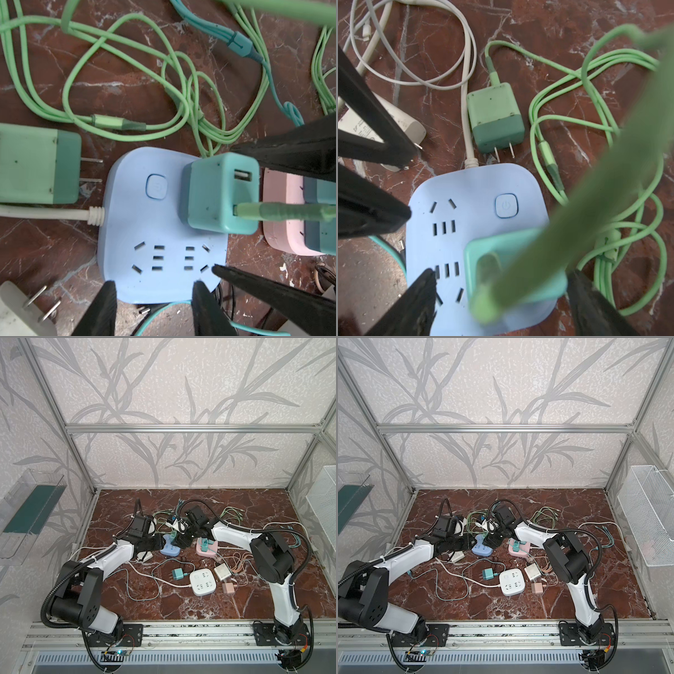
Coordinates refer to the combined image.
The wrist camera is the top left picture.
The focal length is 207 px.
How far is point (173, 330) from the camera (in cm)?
17.4
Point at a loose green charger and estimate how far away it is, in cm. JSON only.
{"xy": [33, 168], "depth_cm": 11.6}
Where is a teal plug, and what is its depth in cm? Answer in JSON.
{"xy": [218, 197], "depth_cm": 10.9}
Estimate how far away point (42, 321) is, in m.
0.128
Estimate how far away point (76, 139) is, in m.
0.126
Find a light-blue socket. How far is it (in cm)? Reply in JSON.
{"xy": [158, 247], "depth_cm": 13.9}
